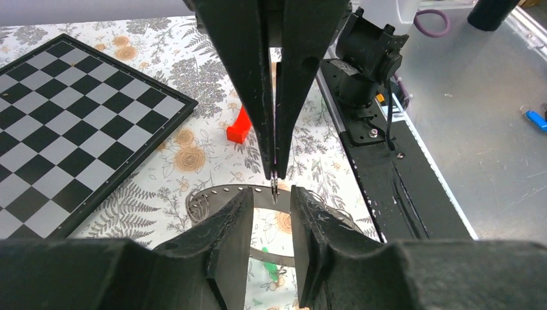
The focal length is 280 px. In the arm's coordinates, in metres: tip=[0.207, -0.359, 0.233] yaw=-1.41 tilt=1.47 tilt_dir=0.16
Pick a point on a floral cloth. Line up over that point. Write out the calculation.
Floral cloth: pixel (198, 161)
Going straight down, the gripper lands at: (266, 277)
Error right in the image ≈ -0.104 m
Error up in the image ≈ 0.157 m
Image right, in the arm's axes = (cos(yaw), sin(yaw)) = (cos(-1.41), sin(-1.41)) = (0.160, -0.987)
Image up, in the arm's axes = (-sin(yaw), cos(yaw)) = (0.987, 0.160)
Move = error right × image right + error up × image up = -0.104 × (0.160, -0.987) + 0.157 × (0.987, 0.160) = (0.138, 0.128) m
Goal = tip + move = (0.207, -0.359) + (0.138, 0.128) = (0.345, -0.231) m
Distance to move = √(0.138² + 0.128²) = 0.188 m
Lined up before the move (within 0.02 m)? 0.188 ≥ 0.02, so no
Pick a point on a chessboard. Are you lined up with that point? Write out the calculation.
Chessboard: pixel (89, 114)
Going straight down, the gripper lands at: (266, 277)
Error right in the image ≈ -0.274 m
Error up in the image ≈ 0.219 m
Image right, in the arm's axes = (cos(yaw), sin(yaw)) = (cos(-1.41), sin(-1.41)) = (0.160, -0.987)
Image up, in the arm's axes = (-sin(yaw), cos(yaw)) = (0.987, 0.160)
Move = error right × image right + error up × image up = -0.274 × (0.160, -0.987) + 0.219 × (0.987, 0.160) = (0.172, 0.305) m
Goal = tip + move = (0.207, -0.359) + (0.172, 0.305) = (0.379, -0.054) m
Distance to move = √(0.172² + 0.305²) = 0.350 m
Lined up (within 0.02 m)? 0.350 ≥ 0.02, so no
